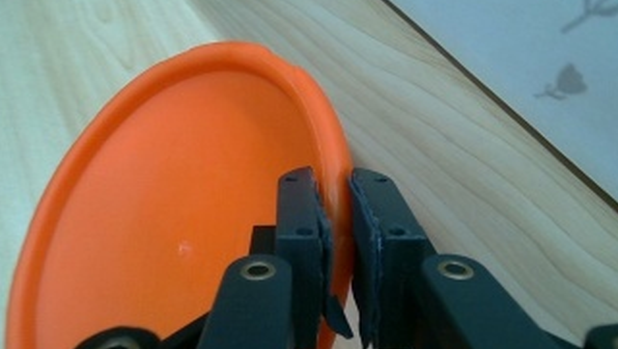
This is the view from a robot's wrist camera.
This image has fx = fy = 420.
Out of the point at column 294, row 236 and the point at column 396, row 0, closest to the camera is the point at column 294, row 236.
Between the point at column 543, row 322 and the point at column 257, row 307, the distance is 13.1 cm.
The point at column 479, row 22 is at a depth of 18.1 cm.
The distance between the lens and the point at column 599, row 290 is 15.4 cm.
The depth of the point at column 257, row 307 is 6.3 cm.
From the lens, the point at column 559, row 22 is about 14.9 cm away.
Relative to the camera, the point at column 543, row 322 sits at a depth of 15.1 cm.
